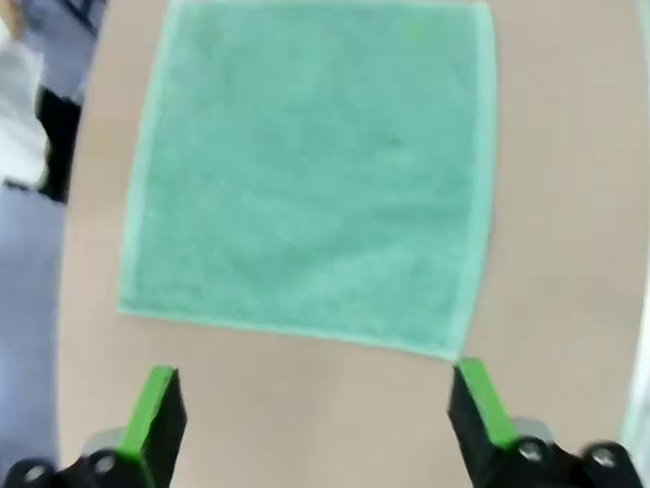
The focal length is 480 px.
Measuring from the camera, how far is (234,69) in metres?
0.453

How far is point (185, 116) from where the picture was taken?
0.459 meters

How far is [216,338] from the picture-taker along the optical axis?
17.65 inches

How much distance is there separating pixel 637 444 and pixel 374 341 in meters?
0.422

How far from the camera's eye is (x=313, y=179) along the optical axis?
0.437 meters

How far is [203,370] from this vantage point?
45.0 cm

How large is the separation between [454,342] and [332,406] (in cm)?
12.6

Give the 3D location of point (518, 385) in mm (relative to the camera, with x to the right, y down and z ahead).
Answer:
(177, 129, 405)

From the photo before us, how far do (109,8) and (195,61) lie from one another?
6.09 inches

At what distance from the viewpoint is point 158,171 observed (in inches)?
18.18

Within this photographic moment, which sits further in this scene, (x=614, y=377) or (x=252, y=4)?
(x=252, y=4)

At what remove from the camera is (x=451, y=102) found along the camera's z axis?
420mm

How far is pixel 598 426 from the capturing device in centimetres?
39.0

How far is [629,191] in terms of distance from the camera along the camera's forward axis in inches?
15.43

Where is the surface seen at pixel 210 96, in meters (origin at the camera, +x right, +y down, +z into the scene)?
(-0.114, -0.148, 0.456)

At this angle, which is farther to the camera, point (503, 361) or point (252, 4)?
point (252, 4)

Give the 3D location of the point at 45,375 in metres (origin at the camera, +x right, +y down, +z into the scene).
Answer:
(-1.006, 0.478, 1.491)

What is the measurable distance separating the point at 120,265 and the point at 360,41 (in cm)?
33.0

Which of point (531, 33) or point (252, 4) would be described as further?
point (252, 4)

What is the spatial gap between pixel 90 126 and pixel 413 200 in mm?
354

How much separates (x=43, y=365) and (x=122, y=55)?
144.2cm
